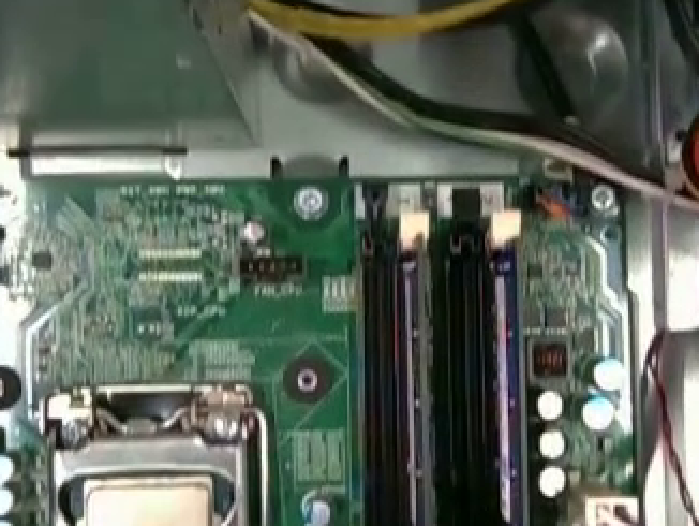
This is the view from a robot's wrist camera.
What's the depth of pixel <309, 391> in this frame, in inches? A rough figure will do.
~8 in
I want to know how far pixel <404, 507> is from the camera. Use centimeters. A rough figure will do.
~20 cm
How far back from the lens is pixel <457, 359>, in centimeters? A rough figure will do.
~20 cm
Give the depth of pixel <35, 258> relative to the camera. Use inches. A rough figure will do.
~8 in
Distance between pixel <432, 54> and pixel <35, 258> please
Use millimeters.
~112 mm
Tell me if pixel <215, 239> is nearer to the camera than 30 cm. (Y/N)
Y
